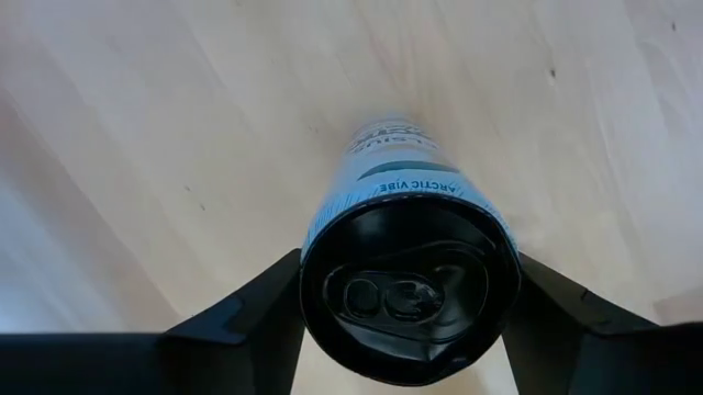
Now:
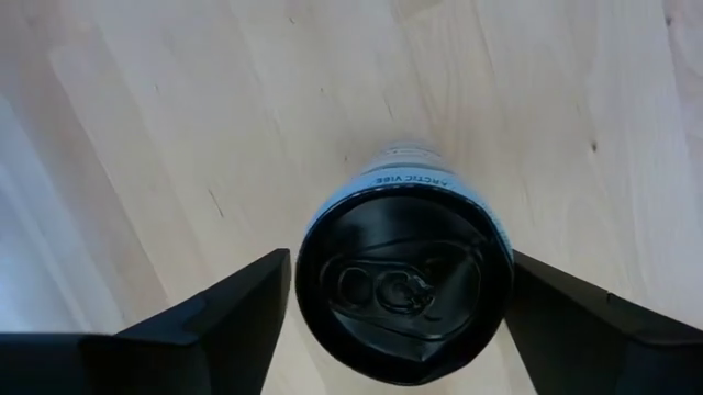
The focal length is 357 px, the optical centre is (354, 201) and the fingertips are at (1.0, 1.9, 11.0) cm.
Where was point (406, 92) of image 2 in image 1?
[364, 58]
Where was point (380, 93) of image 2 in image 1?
[338, 63]
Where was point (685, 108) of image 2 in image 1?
[640, 19]
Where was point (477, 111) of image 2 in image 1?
[437, 66]
